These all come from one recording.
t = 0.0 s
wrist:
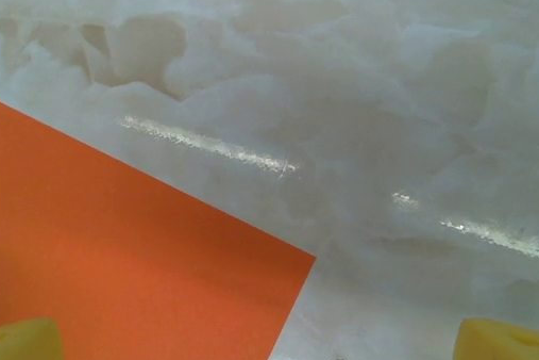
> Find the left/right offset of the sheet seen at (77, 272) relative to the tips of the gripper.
Around 6.5 cm left.
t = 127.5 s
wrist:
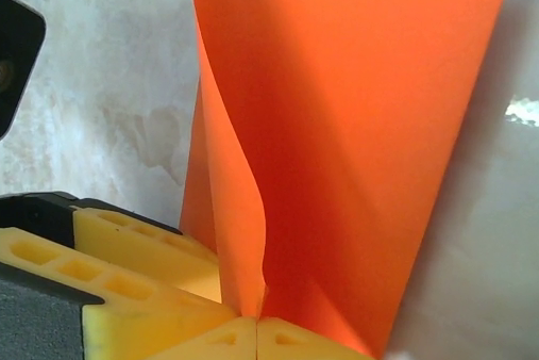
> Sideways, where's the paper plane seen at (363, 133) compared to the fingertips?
For the paper plane seen at (363, 133): 2.2 cm right.
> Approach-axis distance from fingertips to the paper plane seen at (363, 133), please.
1.6 cm in the pointing direction.
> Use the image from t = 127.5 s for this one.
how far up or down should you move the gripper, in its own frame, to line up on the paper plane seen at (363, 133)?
Shift 4.3 cm up to line up.
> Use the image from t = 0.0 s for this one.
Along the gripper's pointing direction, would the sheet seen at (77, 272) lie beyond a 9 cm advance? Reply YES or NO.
NO
